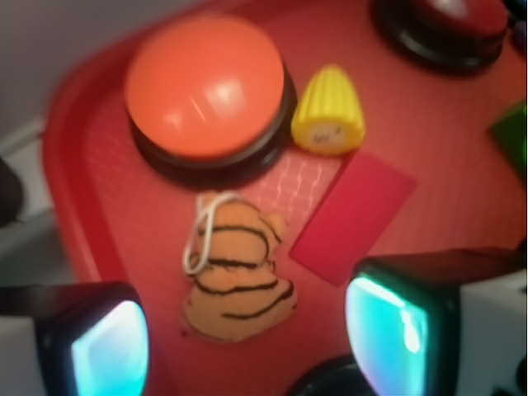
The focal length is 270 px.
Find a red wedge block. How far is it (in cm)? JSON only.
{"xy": [355, 216], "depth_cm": 12.2}
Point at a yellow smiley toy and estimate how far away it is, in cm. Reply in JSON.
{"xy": [328, 110], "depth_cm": 11.4}
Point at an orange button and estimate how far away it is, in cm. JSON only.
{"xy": [206, 87], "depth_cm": 11.1}
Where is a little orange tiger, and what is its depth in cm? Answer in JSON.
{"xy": [240, 275], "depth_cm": 10.6}
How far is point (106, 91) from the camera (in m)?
0.15
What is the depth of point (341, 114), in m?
0.11
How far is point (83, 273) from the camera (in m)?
0.12
